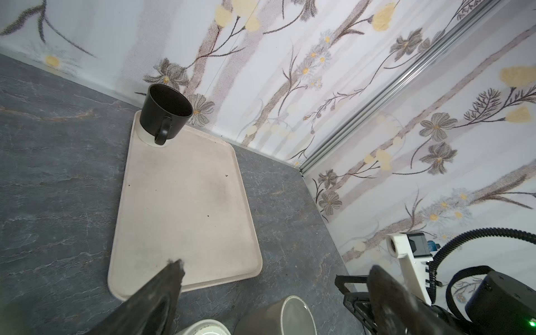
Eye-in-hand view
(1) Robot self-check: advance 17 inches in gripper direction; still short of the black mug?
A. No
B. Yes
Solution: A
(2) Based on this wrist cam shot, is the black mug left of where the TCP is now?
A. No
B. Yes
Solution: B
(3) wrist view, fingers at the black mug, up or down?
A. down
B. up
Solution: B
